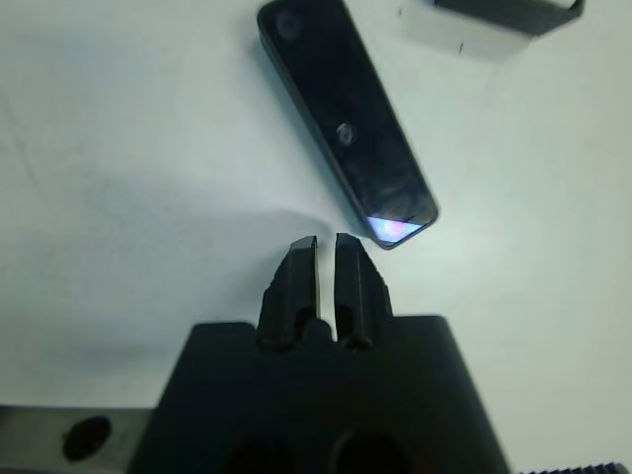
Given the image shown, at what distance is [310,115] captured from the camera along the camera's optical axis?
99mm

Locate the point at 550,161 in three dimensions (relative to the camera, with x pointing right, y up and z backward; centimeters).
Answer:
(10.2, 4.2, -13.2)

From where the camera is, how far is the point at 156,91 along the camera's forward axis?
0.329 ft

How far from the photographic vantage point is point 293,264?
3.64 inches

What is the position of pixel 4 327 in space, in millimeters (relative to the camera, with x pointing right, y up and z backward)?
(-126, -29, -110)

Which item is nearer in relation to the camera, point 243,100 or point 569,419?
point 243,100

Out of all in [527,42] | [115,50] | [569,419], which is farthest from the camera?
[569,419]

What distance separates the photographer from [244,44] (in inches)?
4.00

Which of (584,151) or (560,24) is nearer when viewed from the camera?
(560,24)

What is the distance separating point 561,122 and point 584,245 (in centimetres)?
6.2

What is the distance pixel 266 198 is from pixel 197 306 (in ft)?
0.172

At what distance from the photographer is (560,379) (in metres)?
0.165

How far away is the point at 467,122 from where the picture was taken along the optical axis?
12.2 cm

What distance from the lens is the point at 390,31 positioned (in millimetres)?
108

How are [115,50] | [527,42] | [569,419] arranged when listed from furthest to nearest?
[569,419] → [527,42] → [115,50]

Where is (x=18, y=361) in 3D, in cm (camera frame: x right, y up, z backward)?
(-12.4, -4.4, -11.3)

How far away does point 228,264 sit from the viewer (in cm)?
11.8

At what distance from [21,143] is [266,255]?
9.2 centimetres

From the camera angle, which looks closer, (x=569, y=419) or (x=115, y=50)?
(x=115, y=50)

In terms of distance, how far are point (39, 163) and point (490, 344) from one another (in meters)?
0.206

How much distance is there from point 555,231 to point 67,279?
0.697ft

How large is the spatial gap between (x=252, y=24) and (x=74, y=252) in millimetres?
104

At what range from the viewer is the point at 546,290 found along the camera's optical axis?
5.86 inches
